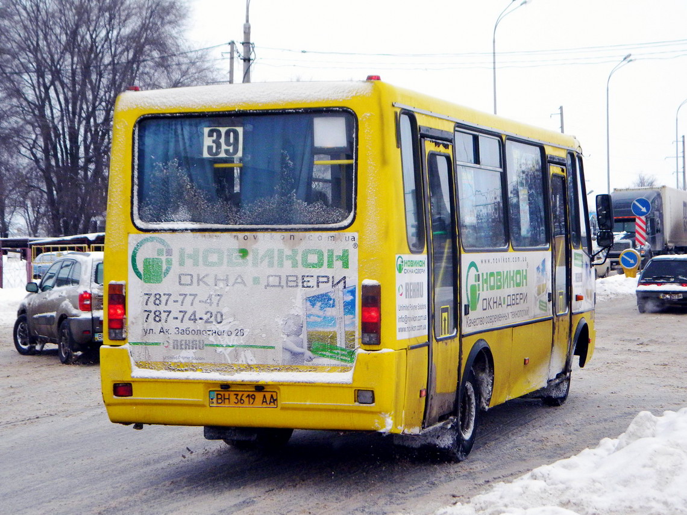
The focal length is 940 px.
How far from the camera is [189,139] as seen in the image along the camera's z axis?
270 inches

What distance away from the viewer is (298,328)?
6.41m

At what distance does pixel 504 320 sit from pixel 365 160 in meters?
2.77

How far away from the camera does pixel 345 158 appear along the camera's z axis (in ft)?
21.2

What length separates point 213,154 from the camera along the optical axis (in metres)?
6.80

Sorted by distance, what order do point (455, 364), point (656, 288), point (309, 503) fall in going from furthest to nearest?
point (656, 288)
point (455, 364)
point (309, 503)

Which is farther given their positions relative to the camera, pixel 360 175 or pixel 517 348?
pixel 517 348

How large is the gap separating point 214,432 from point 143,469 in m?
0.65

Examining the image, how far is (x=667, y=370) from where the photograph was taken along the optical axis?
1391cm

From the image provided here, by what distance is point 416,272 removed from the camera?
6680 mm

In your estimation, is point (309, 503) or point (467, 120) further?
point (467, 120)

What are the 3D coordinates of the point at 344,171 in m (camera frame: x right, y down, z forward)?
(0.01, -0.59, 6.46)

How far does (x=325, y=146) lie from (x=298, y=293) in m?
1.04

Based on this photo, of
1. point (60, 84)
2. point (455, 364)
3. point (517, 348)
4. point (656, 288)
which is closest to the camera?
point (455, 364)

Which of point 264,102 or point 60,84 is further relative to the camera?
point 60,84

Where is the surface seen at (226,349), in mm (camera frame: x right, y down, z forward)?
(-816, 642, 6559)

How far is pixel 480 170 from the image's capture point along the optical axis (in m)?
8.16

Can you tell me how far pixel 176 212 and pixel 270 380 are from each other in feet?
4.66

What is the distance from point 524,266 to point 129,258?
4.01m

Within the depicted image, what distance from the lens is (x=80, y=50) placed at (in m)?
41.8

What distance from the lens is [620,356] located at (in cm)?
1573

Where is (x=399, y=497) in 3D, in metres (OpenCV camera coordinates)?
(0.38, 1.63, 6.40)

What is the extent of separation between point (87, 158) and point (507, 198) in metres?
37.5
